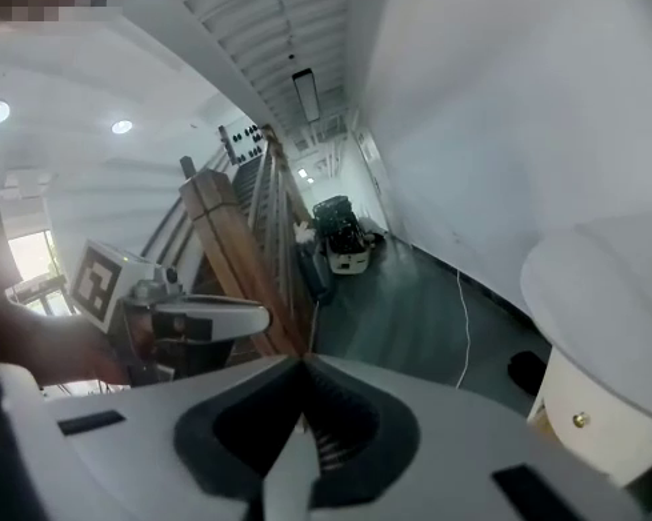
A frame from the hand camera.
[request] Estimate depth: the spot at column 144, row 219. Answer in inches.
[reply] 65.3 in
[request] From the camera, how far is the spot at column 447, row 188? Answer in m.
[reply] 1.360 m
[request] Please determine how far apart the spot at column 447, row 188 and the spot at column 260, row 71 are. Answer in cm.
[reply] 208.9 cm
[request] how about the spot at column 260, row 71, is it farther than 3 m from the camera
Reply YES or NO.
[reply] NO
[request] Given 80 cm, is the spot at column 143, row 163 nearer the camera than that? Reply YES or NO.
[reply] NO
